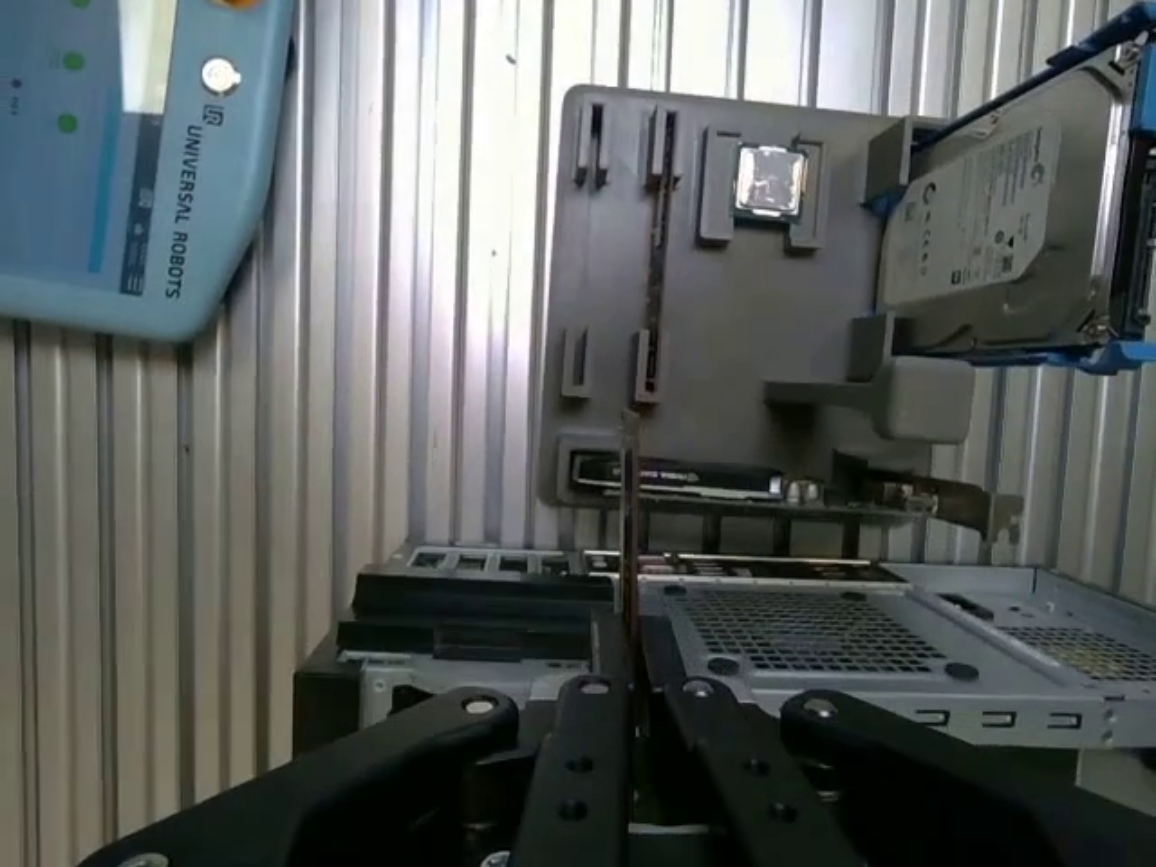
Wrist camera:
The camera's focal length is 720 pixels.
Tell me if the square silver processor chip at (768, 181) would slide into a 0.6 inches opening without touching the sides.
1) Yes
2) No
2) No
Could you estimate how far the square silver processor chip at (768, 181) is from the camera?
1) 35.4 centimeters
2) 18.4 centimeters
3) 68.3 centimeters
1) 35.4 centimeters
